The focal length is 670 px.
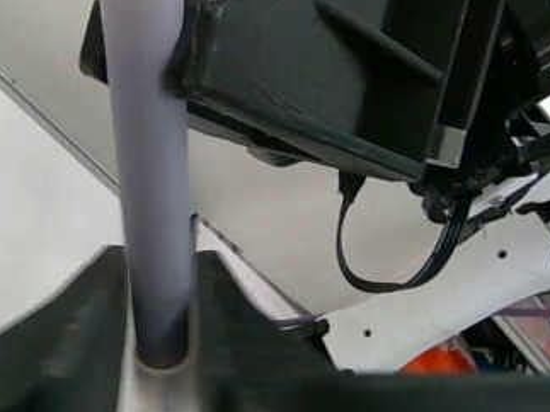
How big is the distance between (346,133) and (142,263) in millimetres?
48

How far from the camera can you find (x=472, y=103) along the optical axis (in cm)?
16.8

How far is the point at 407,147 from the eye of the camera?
0.494 ft

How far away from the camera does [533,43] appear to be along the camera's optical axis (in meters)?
0.23

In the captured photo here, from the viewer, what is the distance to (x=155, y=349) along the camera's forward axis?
12.3 centimetres

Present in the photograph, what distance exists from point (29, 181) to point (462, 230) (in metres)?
0.42

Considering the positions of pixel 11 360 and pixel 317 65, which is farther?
pixel 317 65

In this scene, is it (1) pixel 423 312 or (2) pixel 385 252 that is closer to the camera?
(1) pixel 423 312

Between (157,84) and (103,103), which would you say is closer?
(157,84)

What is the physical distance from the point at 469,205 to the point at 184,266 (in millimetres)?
196

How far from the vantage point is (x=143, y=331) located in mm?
121

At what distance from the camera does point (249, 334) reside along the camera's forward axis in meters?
0.09

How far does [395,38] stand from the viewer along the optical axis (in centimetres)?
15.2

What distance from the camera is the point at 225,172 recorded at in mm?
863

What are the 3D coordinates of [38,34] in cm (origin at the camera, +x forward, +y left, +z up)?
(73.3, 27.2, 19.8)

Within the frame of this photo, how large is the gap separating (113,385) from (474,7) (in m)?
0.12

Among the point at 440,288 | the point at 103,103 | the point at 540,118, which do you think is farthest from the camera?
the point at 103,103

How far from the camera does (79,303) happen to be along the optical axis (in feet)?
0.34

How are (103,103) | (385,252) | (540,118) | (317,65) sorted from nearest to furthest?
(317,65)
(540,118)
(103,103)
(385,252)

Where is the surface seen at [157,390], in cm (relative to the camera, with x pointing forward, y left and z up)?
(12.7, 2.3, -3.5)

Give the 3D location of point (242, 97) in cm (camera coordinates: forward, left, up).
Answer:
(9.5, 0.5, 1.5)

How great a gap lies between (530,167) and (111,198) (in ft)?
1.66
